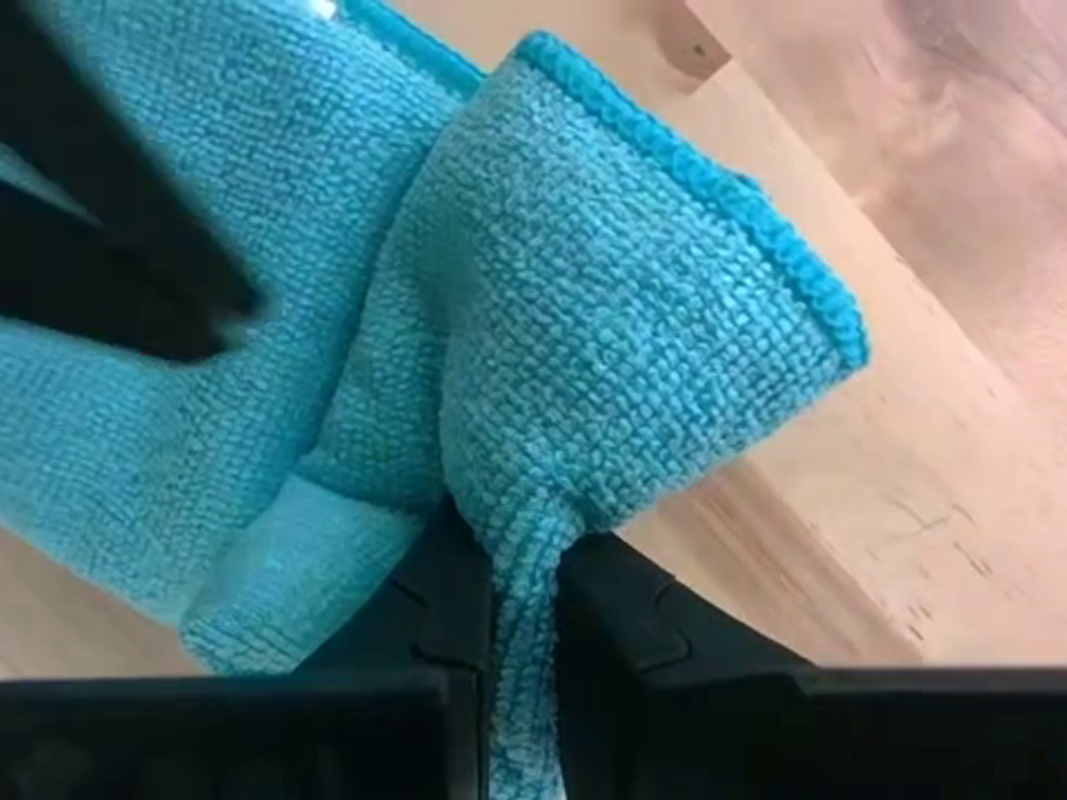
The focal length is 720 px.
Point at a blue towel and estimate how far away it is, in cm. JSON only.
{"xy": [561, 318], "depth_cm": 8.5}
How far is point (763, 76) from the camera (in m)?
0.12
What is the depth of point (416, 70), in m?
0.11
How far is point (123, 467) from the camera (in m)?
0.11
